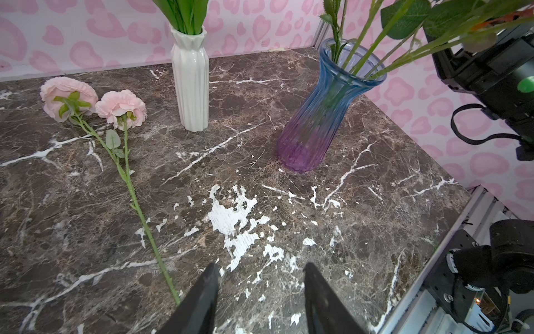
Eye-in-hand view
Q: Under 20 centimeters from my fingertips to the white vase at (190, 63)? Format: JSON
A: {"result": false}
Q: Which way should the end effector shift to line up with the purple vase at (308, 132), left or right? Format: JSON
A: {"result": "right"}
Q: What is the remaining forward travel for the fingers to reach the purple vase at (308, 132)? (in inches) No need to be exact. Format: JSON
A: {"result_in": 10}
